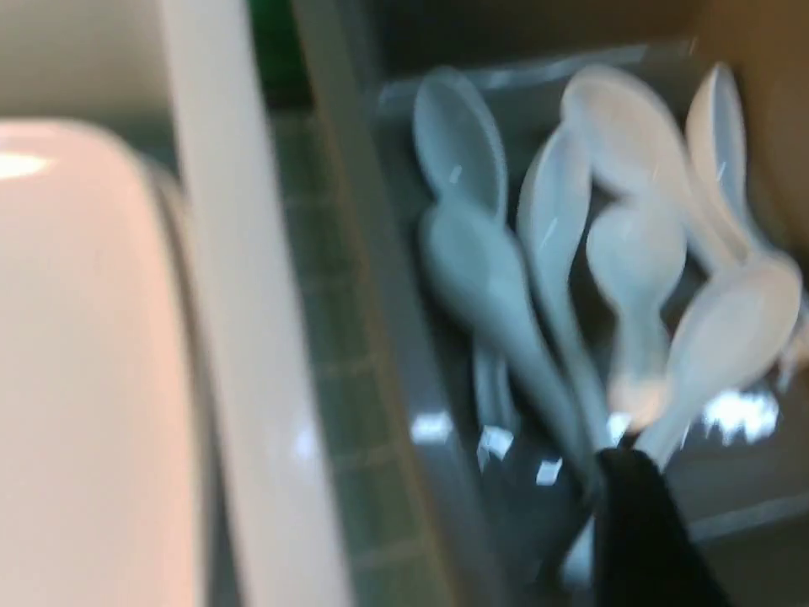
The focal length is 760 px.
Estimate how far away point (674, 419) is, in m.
0.28
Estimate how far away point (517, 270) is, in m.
0.28
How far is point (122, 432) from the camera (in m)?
0.22
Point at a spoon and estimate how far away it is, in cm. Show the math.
Position in the image: (636, 241)
Edge pixels: (629, 202), (661, 412)
Size in pixels = √((661 - 629)² + (412 - 202)²) = 212 px
True size ≈ 8.2 cm
Distance = focal length · true size / size in pixels = 760 · 8.2 / 212 = 29.4 cm
